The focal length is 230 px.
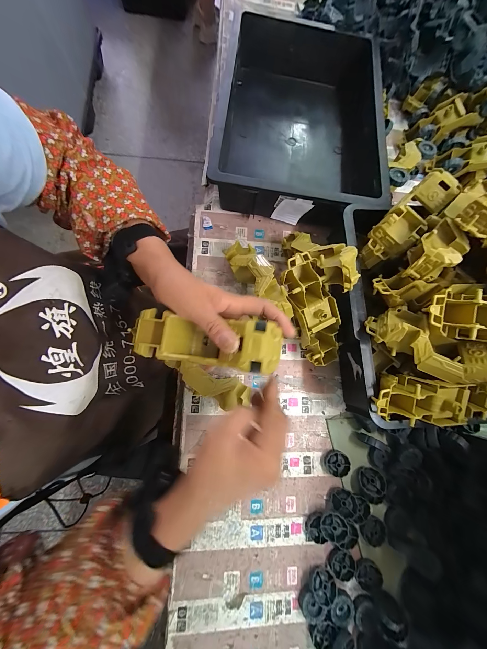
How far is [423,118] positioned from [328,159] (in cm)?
23.3

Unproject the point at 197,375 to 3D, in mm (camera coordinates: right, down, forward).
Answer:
(-68, 75, 335)

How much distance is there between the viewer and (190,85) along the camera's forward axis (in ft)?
4.856

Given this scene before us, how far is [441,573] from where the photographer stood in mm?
333

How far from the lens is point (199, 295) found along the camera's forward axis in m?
0.237

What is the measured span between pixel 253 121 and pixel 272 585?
88.4 centimetres

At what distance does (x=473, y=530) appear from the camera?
0.325 m

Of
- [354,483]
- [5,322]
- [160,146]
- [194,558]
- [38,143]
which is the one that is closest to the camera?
[5,322]

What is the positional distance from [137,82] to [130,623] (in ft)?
7.620

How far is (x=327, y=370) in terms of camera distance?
41.2 centimetres

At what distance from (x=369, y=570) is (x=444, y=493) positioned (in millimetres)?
165

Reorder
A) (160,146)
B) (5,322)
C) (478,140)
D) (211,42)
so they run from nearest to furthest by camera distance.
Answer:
(5,322)
(478,140)
(160,146)
(211,42)

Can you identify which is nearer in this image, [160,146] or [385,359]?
[385,359]

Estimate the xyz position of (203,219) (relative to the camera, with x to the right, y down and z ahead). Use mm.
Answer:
(-79, -209, 448)

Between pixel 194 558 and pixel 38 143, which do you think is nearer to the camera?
pixel 38 143

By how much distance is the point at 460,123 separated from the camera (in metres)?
0.481

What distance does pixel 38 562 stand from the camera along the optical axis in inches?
8.58

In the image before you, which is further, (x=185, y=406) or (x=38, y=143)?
(x=185, y=406)

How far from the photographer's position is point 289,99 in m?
0.555

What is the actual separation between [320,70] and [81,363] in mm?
810

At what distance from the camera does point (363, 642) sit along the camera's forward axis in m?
0.326

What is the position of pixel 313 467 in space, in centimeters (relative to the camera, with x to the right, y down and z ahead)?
(11.8, 23.9, 37.9)

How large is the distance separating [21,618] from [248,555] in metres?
0.266
